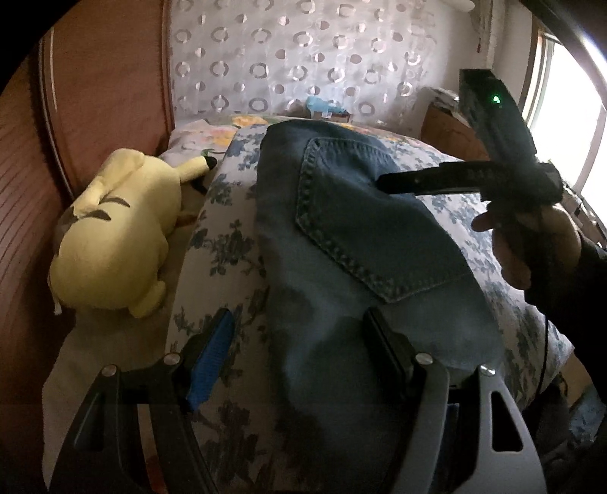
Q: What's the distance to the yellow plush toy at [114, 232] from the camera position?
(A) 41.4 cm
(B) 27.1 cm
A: B
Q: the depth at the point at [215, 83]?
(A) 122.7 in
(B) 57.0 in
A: B
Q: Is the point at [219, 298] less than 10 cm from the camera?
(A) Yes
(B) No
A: B
